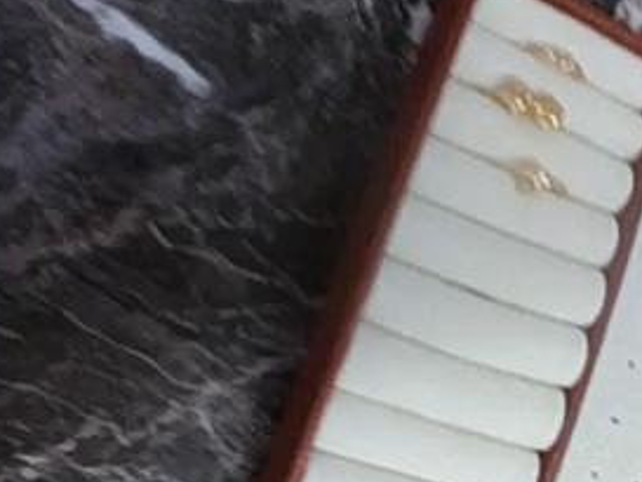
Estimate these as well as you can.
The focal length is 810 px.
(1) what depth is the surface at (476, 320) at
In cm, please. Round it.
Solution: 18
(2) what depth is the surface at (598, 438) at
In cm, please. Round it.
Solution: 19
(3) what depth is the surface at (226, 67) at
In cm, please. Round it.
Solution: 19
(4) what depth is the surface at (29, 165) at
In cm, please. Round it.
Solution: 18
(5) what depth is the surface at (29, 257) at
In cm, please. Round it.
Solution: 18
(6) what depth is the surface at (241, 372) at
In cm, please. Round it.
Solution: 19
